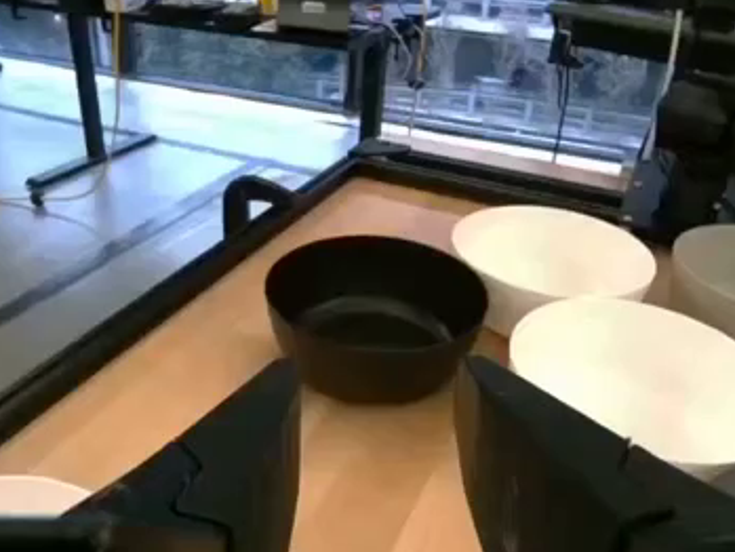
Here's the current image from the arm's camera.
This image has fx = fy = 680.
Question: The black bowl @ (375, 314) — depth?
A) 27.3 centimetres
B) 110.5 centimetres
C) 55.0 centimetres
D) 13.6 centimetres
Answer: C)

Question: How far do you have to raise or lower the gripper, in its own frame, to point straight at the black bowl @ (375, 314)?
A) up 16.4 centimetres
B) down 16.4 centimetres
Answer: B)

